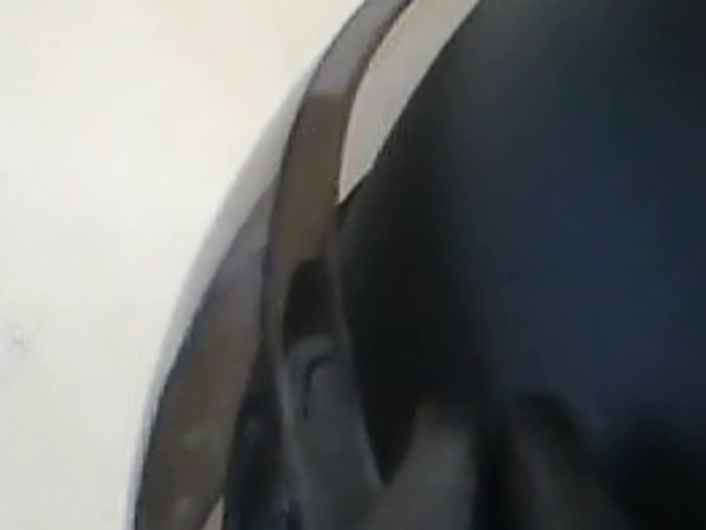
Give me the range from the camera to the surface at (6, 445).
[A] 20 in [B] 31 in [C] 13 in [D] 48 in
A
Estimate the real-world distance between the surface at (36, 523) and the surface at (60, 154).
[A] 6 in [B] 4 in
A
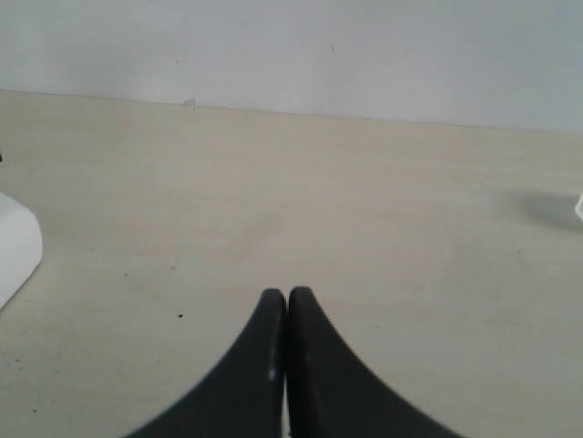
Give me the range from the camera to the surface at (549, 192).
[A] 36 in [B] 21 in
B
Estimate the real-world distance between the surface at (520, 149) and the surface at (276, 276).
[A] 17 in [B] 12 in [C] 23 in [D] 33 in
A
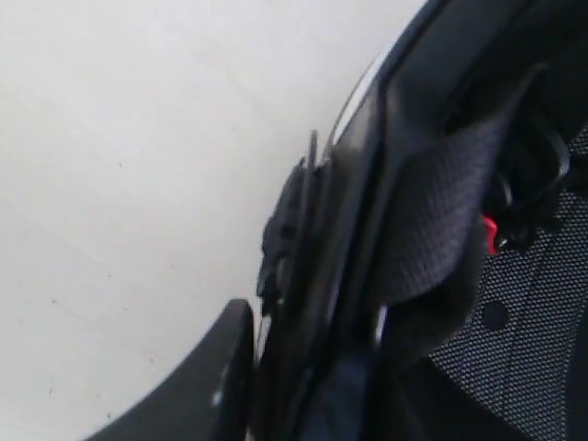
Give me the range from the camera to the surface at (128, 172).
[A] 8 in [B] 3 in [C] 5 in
A
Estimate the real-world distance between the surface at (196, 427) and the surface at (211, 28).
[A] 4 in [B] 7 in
B
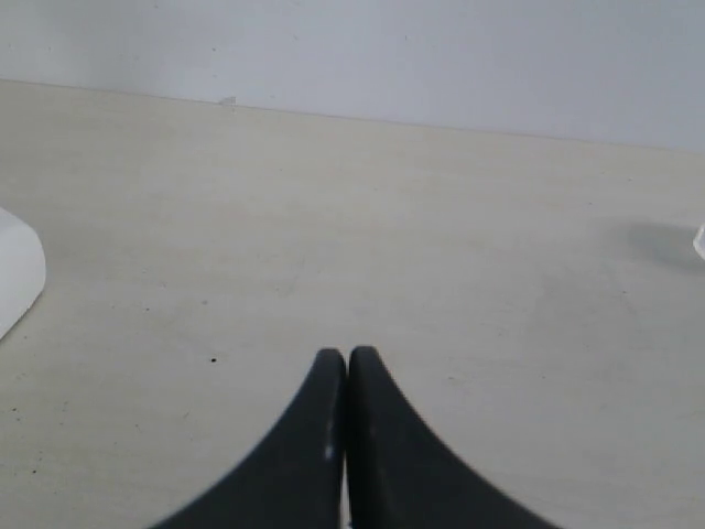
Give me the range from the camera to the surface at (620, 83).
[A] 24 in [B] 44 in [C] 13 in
A
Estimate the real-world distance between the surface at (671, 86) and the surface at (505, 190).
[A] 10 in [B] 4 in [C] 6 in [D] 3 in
A
